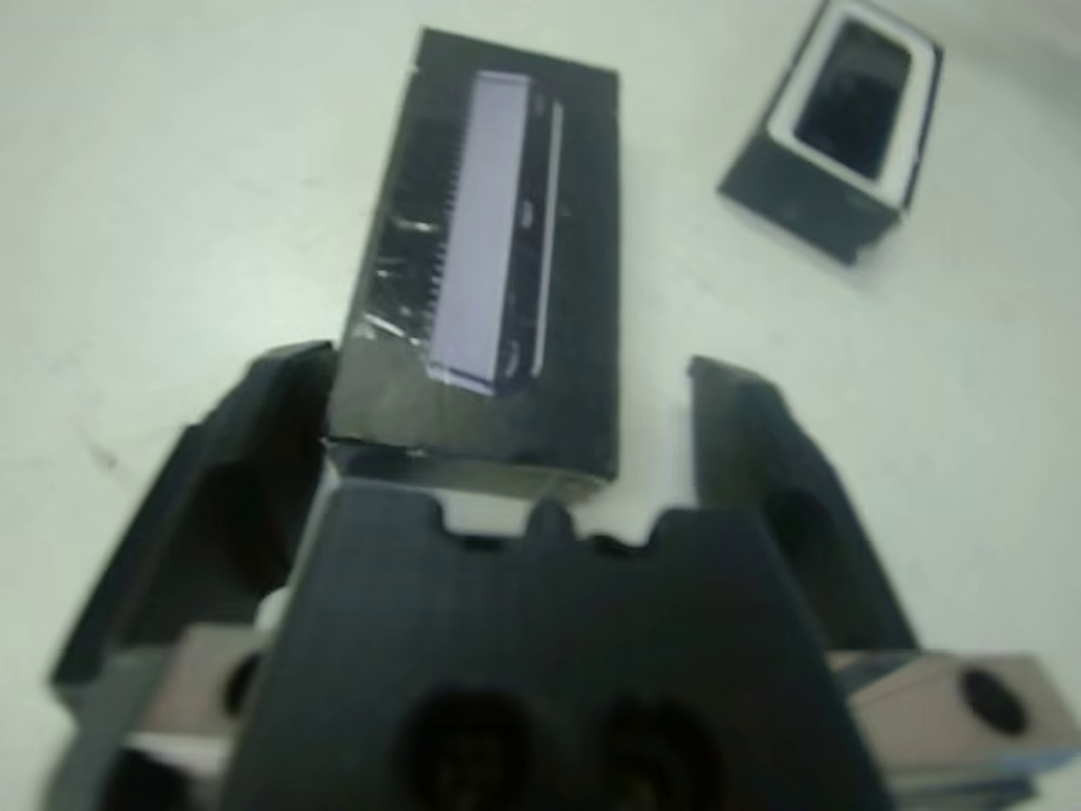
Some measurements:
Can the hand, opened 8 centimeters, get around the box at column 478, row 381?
yes

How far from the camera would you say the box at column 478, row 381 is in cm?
9.2 centimeters

